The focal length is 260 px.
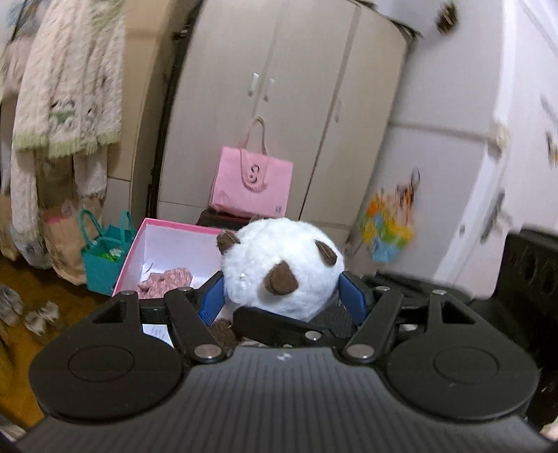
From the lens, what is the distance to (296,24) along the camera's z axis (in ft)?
3.06

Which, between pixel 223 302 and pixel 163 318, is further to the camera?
pixel 223 302

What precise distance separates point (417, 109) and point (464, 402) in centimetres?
133.4

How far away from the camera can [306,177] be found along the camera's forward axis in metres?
1.25

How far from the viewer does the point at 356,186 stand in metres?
1.36

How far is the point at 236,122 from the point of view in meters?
1.06

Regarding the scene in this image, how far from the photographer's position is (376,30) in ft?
3.33

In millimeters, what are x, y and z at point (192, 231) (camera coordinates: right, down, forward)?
(-152, 27, 426)

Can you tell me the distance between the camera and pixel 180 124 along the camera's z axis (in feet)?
3.26

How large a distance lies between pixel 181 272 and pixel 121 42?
1020mm

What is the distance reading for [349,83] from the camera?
3.649ft

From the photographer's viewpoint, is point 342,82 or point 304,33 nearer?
point 304,33

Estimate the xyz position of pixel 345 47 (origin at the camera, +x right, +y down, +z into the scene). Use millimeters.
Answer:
(304, -803, 1030)

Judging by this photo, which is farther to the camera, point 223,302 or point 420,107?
point 420,107

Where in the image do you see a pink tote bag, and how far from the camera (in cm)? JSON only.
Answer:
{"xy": [252, 188], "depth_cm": 106.8}

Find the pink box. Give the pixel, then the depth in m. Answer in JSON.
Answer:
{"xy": [164, 240], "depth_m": 0.418}

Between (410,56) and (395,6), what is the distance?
0.53m

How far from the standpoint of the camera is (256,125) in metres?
1.09

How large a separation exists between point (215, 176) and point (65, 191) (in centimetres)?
83.3
